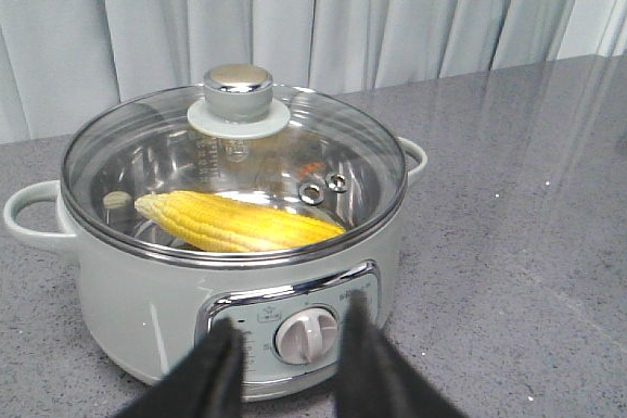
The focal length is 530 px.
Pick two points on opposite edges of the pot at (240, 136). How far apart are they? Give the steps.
True size: about 26.4 cm
Opposite edges: (104, 350), (354, 108)
Size in the image = sqrt((354 - 104)^2 + (350 - 108)^2) = 348 px
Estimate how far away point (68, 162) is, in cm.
35.1
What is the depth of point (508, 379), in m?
0.400
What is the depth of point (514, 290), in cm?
48.3
